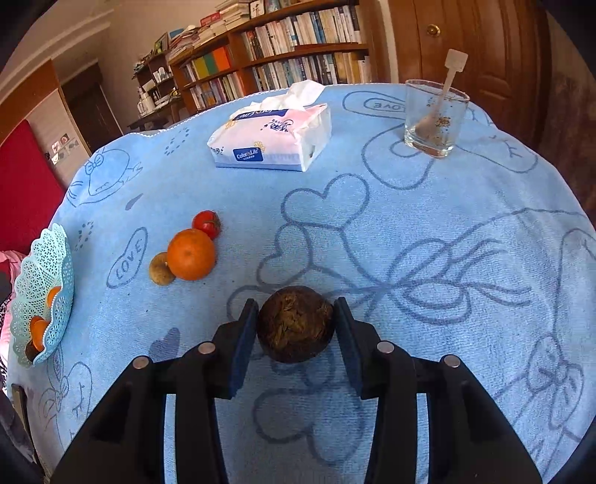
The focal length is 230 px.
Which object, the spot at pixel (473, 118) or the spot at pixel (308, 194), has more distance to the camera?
spot at pixel (473, 118)
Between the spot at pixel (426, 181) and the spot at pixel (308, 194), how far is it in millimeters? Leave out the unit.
109
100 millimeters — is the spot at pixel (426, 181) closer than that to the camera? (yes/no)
No
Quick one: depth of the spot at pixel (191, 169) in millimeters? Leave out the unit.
285
